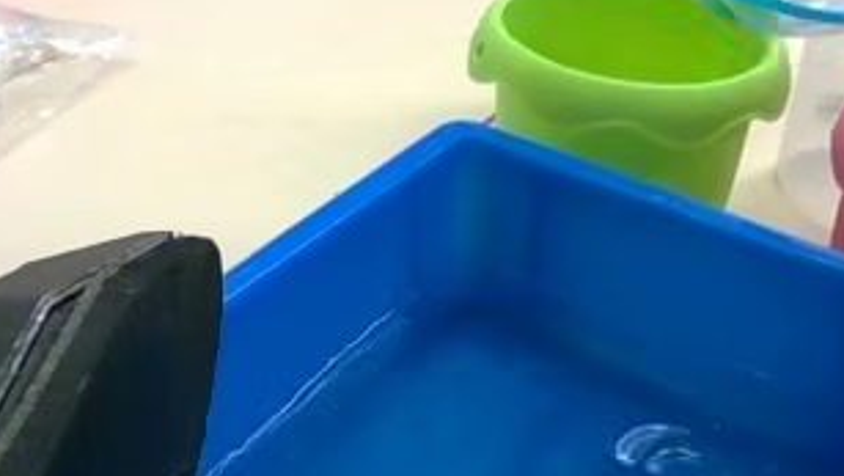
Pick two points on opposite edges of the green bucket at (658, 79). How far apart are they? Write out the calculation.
Physical span ≈ 10.8 cm
Edges: (485, 17), (769, 120)
Span in the image = √((769 - 485)² + (120 - 17)²) = 302 px
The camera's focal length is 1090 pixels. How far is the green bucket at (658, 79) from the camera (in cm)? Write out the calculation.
Distance = focal length · physical span / span in the image = 1090 · 10.8 / 302 = 39.0 cm
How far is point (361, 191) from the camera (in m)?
0.33
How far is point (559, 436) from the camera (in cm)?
34.7
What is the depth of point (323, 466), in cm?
31.9
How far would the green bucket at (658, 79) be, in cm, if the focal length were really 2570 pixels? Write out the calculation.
Distance = focal length · physical span / span in the image = 2570 · 10.8 / 302 = 91.9 cm
